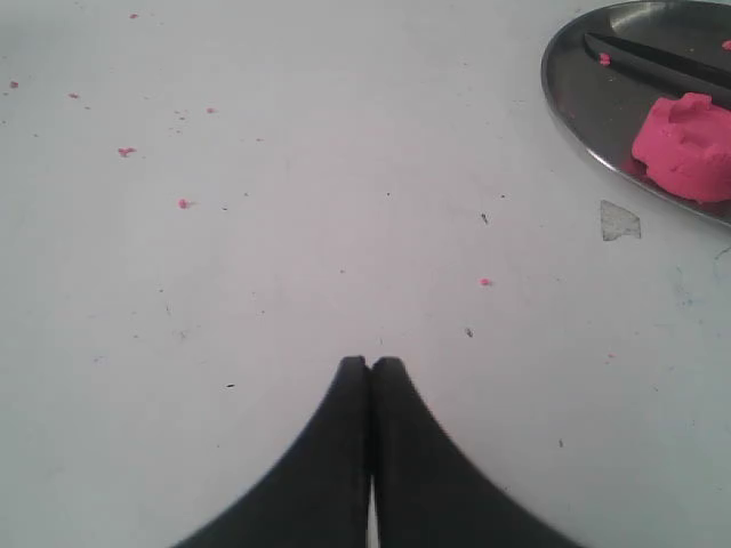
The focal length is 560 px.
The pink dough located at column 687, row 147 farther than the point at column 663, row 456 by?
Approximately 8.4 centimetres.
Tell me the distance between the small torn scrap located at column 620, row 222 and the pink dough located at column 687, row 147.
Approximately 5.2 centimetres.
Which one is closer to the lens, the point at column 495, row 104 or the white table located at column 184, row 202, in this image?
The white table located at column 184, row 202.
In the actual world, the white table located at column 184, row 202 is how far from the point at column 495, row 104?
Approximately 21.3 centimetres.
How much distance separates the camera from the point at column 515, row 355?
Approximately 24.7 centimetres.
